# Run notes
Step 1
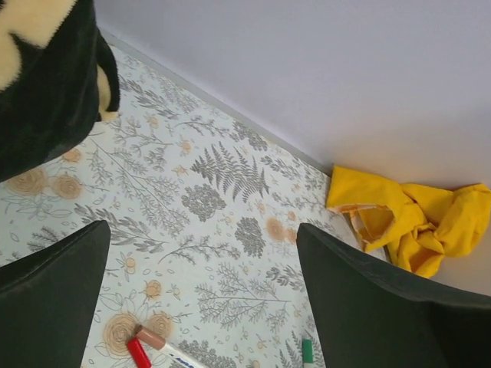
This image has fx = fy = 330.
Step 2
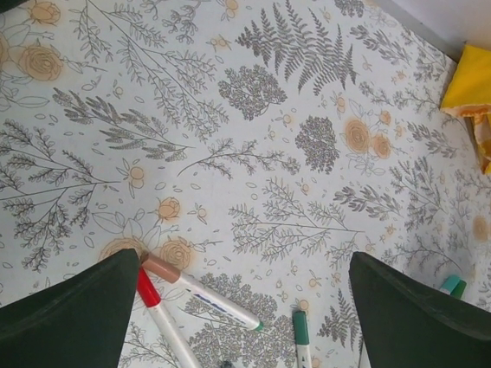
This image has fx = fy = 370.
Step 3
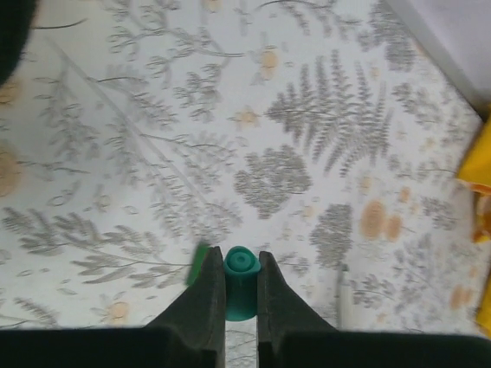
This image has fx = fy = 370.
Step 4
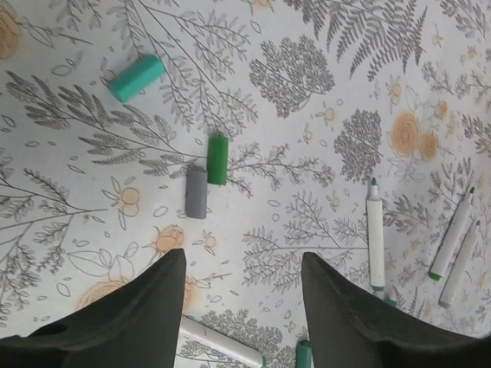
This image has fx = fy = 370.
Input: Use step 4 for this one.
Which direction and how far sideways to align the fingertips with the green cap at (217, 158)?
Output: left by 1.9 cm
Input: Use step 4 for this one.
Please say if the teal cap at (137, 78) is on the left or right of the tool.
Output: left
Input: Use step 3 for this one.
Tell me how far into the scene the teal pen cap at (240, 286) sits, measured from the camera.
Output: 12.0 cm
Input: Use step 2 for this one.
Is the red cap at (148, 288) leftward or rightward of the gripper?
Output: left
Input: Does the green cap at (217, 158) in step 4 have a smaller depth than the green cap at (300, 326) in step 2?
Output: yes
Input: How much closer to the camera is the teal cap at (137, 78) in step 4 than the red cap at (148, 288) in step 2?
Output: 8.8 cm
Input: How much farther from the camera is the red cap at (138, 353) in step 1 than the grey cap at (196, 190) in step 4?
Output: 8.1 cm
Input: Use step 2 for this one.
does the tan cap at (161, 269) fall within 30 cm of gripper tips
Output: yes
